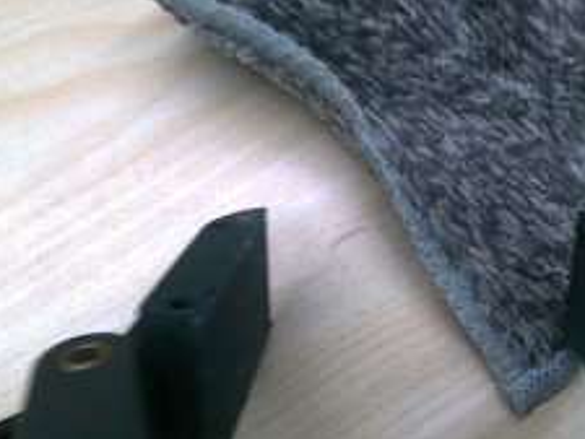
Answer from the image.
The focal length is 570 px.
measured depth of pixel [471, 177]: 0.099 m
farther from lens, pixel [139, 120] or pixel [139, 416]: pixel [139, 120]
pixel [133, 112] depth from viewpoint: 0.136 m
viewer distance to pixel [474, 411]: 0.099 m
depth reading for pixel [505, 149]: 0.101 m
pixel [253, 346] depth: 0.089 m
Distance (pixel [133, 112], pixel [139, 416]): 0.091 m
